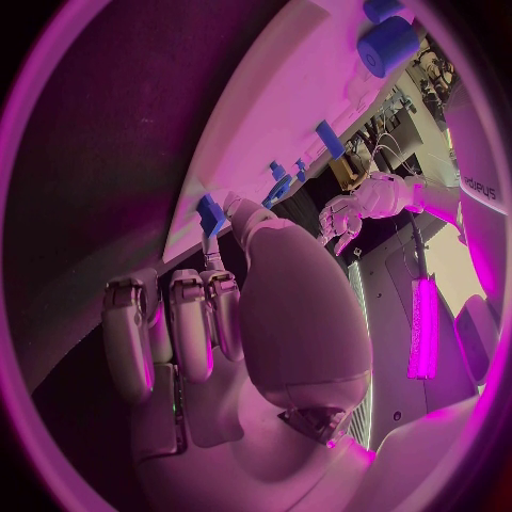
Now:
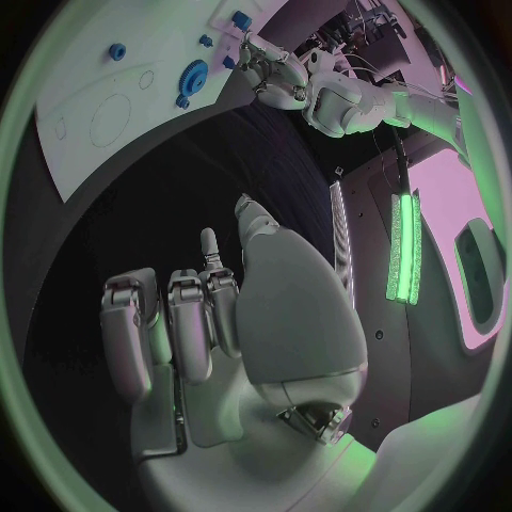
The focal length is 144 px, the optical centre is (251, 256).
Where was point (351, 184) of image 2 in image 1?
[369, 264]
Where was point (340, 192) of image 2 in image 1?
[358, 272]
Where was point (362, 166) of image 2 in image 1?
[379, 247]
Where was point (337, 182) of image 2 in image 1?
[355, 263]
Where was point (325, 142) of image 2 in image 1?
hidden
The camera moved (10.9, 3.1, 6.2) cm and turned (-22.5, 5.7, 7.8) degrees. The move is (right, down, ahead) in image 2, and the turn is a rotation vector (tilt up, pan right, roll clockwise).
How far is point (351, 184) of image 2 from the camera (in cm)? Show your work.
Match in image 1: (369, 264)
Lens distortion: too large to triangulate
Depth by eye ≈ 226.1 cm
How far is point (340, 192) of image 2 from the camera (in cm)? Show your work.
Match in image 1: (358, 272)
Lens distortion: too large to triangulate
Depth by eye ≈ 239.6 cm
